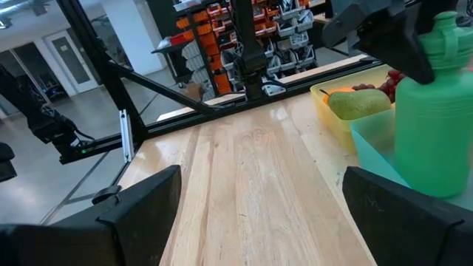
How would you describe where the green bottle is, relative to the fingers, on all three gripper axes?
17.5 cm to the right, then 0.1 cm up, then 12.4 cm forward

